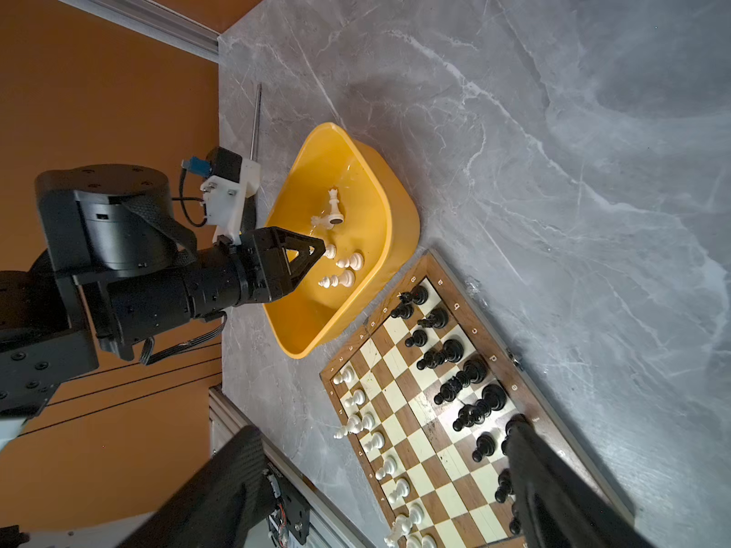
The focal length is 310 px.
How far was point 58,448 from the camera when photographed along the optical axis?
24.16 inches

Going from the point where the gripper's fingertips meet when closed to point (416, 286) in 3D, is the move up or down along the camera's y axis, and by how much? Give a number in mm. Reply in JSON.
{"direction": "up", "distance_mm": 36}

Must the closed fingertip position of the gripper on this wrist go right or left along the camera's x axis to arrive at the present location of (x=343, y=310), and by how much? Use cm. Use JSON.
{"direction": "left", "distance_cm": 2.6}

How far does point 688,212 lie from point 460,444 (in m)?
0.240

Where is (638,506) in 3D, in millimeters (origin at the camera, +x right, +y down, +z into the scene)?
(190, 151, 206)

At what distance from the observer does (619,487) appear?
0.696 feet

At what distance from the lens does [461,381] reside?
0.802 feet

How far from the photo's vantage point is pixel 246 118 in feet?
1.834

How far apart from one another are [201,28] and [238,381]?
2.198 ft

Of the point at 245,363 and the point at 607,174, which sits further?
the point at 245,363

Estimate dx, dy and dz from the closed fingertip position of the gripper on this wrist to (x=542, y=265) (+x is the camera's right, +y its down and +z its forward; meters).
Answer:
(0.136, -0.055, 0.140)

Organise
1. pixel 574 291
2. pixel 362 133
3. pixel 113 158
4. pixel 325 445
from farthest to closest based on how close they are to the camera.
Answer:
1. pixel 113 158
2. pixel 325 445
3. pixel 362 133
4. pixel 574 291

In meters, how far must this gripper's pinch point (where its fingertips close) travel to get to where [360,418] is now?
0.304

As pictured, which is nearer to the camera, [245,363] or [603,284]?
[603,284]

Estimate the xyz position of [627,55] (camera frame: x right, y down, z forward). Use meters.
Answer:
(0.174, -0.136, 0.189)

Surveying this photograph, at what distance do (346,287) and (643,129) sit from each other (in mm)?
304

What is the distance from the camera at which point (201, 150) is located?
68.0cm

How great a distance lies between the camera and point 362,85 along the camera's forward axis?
356 mm

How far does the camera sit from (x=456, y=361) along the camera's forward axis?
27.3 cm

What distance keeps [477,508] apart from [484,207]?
0.831ft

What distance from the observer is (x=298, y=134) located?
17.80 inches

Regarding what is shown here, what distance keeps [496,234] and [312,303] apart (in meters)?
0.276

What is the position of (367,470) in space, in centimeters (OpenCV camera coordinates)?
(0.3, 22.2, 37.8)

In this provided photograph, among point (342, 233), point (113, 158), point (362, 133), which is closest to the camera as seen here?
point (362, 133)

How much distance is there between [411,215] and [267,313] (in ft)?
0.770

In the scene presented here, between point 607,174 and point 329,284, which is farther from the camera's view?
point 329,284

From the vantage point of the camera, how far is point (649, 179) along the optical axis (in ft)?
0.613
